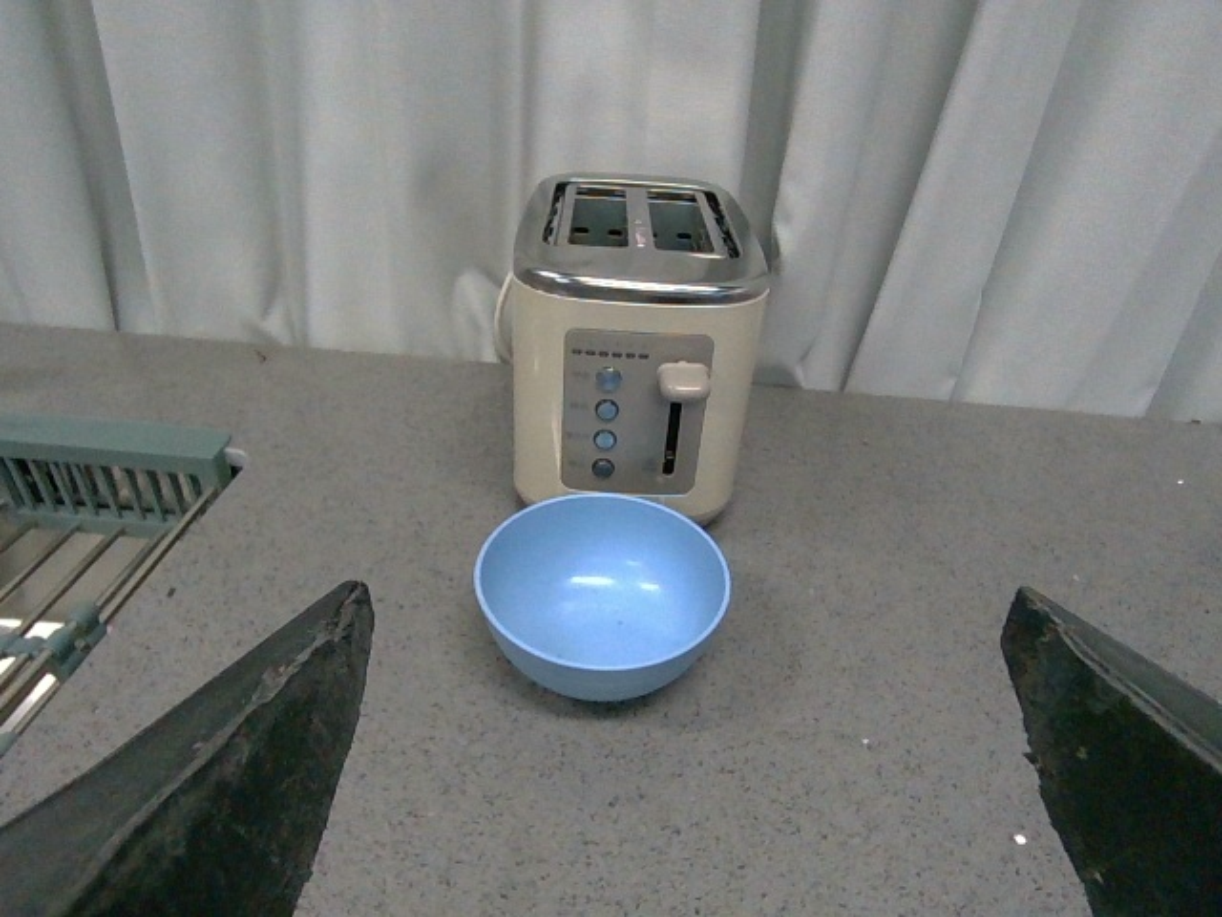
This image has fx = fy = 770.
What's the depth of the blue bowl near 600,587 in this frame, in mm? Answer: about 465mm
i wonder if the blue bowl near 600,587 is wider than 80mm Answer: yes
